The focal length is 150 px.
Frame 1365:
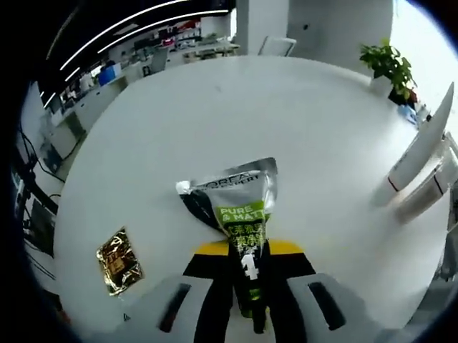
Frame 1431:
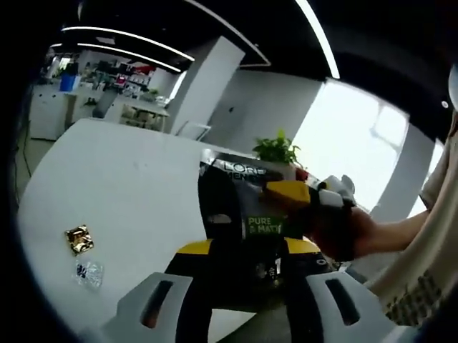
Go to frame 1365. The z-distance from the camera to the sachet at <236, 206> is 11.7 cm.
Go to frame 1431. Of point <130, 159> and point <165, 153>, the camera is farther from point <165, 153>.
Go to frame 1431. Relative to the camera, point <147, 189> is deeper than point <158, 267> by 18.8 cm.
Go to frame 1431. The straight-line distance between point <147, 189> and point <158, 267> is 26.8 cm.
